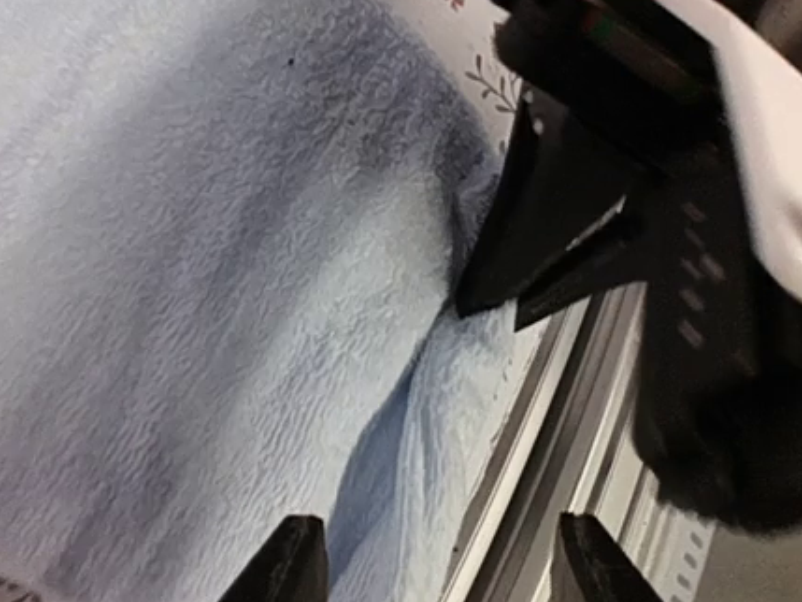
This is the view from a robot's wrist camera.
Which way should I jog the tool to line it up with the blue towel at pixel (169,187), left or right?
left
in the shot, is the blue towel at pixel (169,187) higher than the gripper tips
yes
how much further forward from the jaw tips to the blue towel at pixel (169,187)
about 6.8 centimeters
